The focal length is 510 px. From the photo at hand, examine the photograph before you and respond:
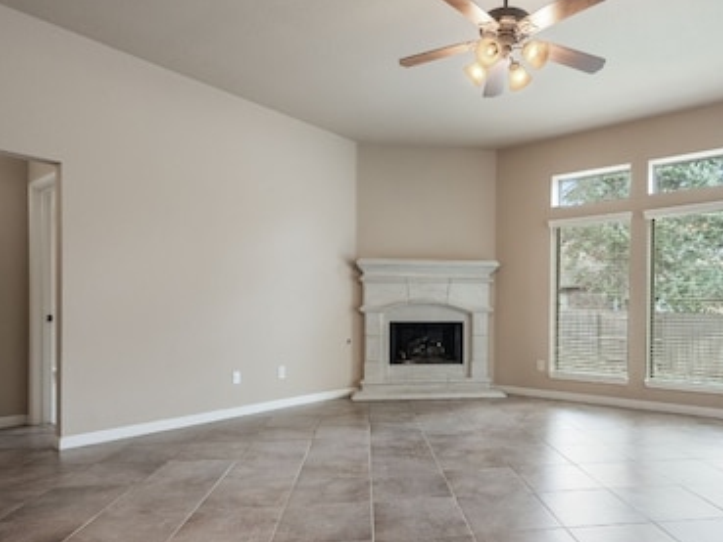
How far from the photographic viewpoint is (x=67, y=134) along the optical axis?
4.52 m

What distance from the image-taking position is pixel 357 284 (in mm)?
6864

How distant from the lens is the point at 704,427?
442 cm

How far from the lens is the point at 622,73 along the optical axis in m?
4.55

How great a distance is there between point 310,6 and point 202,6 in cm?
78

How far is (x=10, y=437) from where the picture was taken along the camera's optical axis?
489cm

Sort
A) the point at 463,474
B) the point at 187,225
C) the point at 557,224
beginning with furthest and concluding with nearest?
the point at 557,224 → the point at 187,225 → the point at 463,474

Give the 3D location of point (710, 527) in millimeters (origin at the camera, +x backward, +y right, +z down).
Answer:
(-2309, 1808, 1329)

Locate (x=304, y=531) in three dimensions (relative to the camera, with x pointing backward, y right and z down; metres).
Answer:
(-2.56, -0.27, 1.34)

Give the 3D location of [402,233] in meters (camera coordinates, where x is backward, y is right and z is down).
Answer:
(-6.94, 0.61, -0.47)

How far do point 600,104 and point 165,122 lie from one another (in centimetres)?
431

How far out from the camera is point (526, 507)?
106 inches

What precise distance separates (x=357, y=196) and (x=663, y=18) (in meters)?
4.13

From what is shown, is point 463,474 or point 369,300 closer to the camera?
point 463,474

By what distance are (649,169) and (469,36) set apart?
9.62ft

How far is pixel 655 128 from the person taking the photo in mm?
5555

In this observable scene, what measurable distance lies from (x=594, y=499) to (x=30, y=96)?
192 inches

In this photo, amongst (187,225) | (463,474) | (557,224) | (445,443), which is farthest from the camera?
(557,224)

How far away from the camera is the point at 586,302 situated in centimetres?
604

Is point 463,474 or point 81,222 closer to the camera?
point 463,474

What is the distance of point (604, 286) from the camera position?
19.3 feet

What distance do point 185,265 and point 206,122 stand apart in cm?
143
